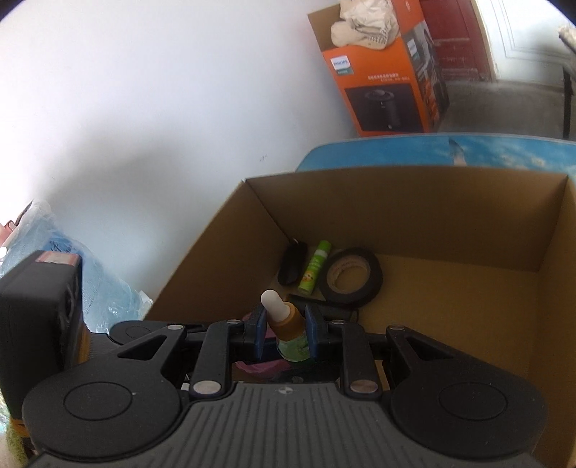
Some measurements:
Q1. Can you see whether the spot at (179, 283) or the spot at (153, 52) is farther from the camera?
1. the spot at (153, 52)
2. the spot at (179, 283)
A1. 1

Q2. From the camera, how far is the spot at (99, 134)?
1. 41 inches
2. 13 inches
3. 23 inches
A2. 3

Q3. How far from the camera would you say the spot at (409, 227) is?
1. 5 inches
2. 9 inches
A3. 2

Q4. Please give distance of the spot at (179, 283) from the spot at (409, 227).
1. 17 inches
2. 8 inches
3. 2 inches
4. 4 inches
A4. 2

Q5. Verify: the spot at (376, 64) has smaller depth from the camera than the spot at (298, 211).
1. Yes
2. No
A5. 2

